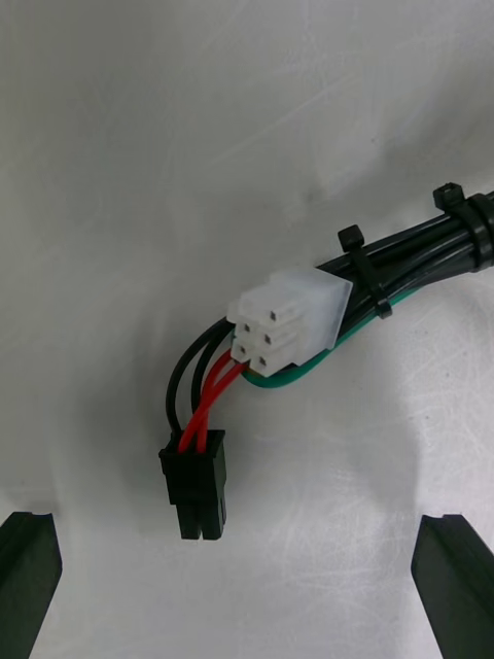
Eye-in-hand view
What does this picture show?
It shows a wiring harness with a white connector and a black connector lying on a scuffed grey surface.
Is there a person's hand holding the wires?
No, there isn't.
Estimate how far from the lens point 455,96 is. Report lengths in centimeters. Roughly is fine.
9
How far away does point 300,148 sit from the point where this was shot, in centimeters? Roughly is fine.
9
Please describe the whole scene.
A bundle of mostly black wires, held with black cable ties, comes in from the right and ends in a white plastic connector, with a green wire running alongside. Red and black wires lead to a smaller black connector below it. Everything rests on a scratched grey surface, and two dark gripper fingers show at the bottom corners.
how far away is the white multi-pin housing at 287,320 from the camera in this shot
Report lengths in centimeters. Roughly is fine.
6
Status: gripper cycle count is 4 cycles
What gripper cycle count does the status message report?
The status message reports 4 cycles.
